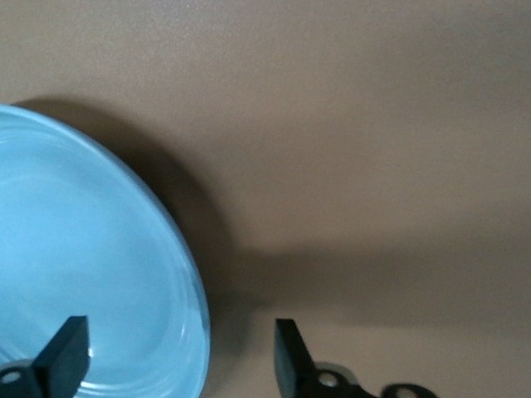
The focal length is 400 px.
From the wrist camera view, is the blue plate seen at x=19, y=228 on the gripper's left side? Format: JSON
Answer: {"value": true}
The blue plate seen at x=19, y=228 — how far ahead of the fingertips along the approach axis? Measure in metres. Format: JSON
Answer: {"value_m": 0.056}
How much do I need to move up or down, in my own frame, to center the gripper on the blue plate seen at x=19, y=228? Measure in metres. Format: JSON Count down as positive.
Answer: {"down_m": -0.032}
